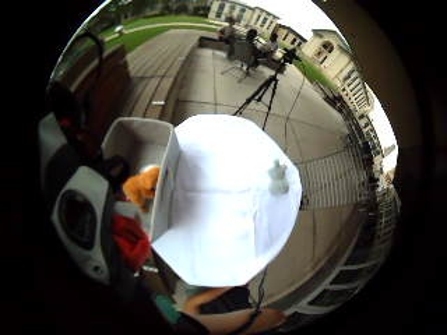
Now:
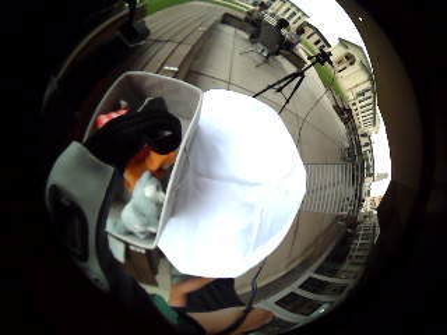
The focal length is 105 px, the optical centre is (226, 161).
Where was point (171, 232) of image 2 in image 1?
[171, 243]
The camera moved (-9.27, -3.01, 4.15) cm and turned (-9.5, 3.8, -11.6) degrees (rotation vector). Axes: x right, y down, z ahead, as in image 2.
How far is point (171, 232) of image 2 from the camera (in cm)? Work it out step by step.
Same point in image 1: (171, 243)
Lens distortion: too large to triangulate
Depth ≈ 28.2 cm
